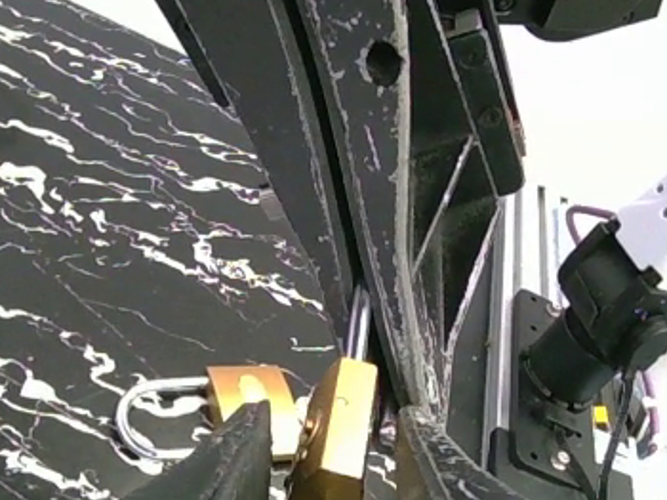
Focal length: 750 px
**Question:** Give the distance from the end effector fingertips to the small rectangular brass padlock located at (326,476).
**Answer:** 2.6cm

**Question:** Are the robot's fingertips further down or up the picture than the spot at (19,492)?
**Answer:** up

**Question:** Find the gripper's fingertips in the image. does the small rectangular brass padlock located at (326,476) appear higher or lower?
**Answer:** lower

